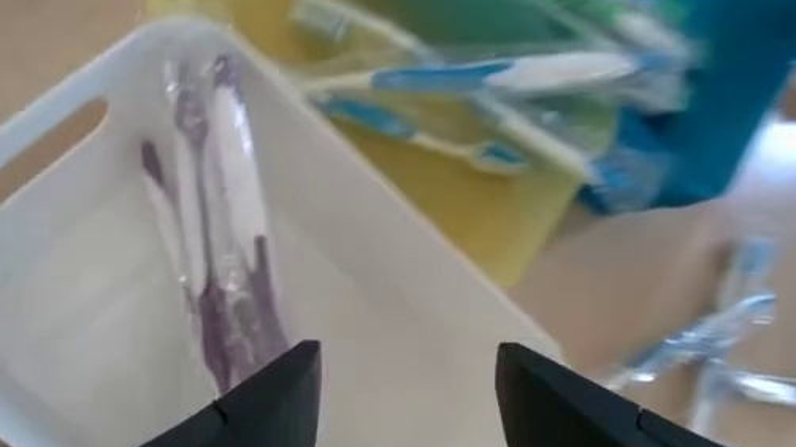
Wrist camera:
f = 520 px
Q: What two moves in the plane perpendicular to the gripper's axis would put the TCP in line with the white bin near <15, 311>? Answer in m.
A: left 0.145 m / down 0.026 m
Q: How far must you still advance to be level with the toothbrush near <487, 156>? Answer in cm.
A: roughly 18.4 cm
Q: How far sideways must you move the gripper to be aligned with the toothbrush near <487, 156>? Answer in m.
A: right 0.058 m
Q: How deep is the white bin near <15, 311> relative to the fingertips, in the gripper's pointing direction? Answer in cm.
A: roughly 8.5 cm
